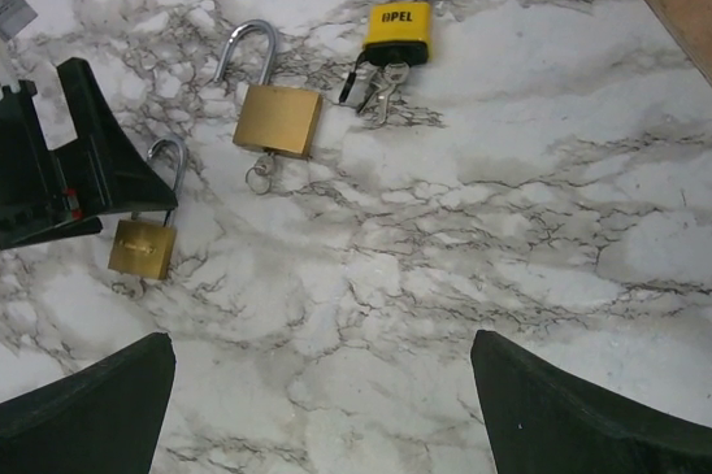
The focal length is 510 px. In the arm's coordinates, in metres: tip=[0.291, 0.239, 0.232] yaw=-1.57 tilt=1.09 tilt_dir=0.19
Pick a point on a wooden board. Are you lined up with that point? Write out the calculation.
Wooden board: pixel (704, 0)
Going straight down, the gripper lands at: (444, 358)
Error right in the picture ≈ 0.172 m
Error up in the picture ≈ 0.212 m
Picture right, in the arm's axes = (cos(yaw), sin(yaw)) = (cos(-1.57), sin(-1.57)) = (0.001, -1.000)
Picture up, in the arm's axes = (-sin(yaw), cos(yaw)) = (1.000, 0.001)
Move = error right × picture right + error up × picture up = 0.172 × (0.001, -1.000) + 0.212 × (1.000, 0.001) = (0.212, -0.172) m
Goal = tip + move = (0.291, 0.239) + (0.212, -0.172) = (0.503, 0.067) m
Distance to move = √(0.212² + (-0.172)²) = 0.273 m
Lined up (within 0.02 m)? 0.273 ≥ 0.02, so no
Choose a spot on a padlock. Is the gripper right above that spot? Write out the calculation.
Padlock: pixel (144, 244)
Going straight down, the gripper lands at: (444, 358)
Error right in the picture ≈ -0.245 m
Error up in the picture ≈ 0.099 m
Picture right, in the arm's axes = (cos(yaw), sin(yaw)) = (cos(-1.57), sin(-1.57)) = (0.001, -1.000)
Picture up, in the arm's axes = (-sin(yaw), cos(yaw)) = (1.000, 0.001)
Move = error right × picture right + error up × picture up = -0.245 × (0.001, -1.000) + 0.099 × (1.000, 0.001) = (0.099, 0.245) m
Goal = tip + move = (0.291, 0.239) + (0.099, 0.245) = (0.390, 0.484) m
Distance to move = √(0.099² + 0.245²) = 0.264 m
Lined up (within 0.02 m)? 0.264 ≥ 0.02, so no
